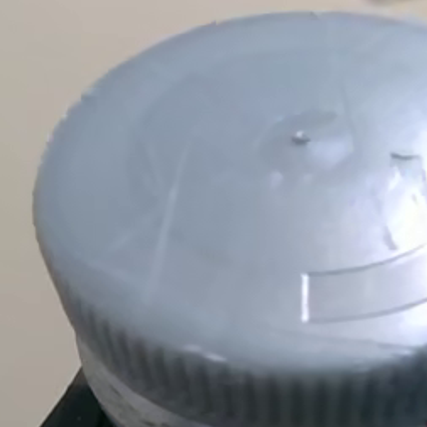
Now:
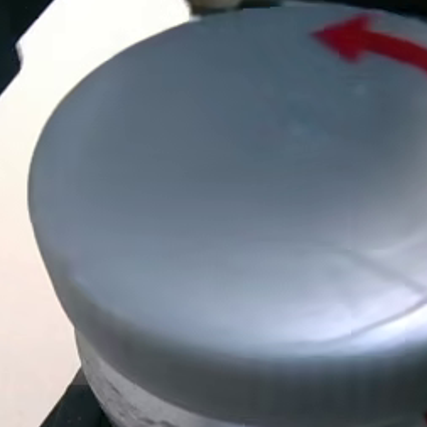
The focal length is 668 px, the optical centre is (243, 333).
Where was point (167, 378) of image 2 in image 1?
on the gripper
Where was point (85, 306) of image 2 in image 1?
on the gripper
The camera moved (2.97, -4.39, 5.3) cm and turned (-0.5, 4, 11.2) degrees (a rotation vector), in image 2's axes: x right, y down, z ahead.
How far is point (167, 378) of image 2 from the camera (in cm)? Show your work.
Same point in image 1: it moves with the camera, so can't triangulate
Depth by eye ≈ 6.1 cm
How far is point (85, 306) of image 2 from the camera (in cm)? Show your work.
Same point in image 1: it moves with the camera, so can't triangulate
Depth by eye ≈ 6.2 cm
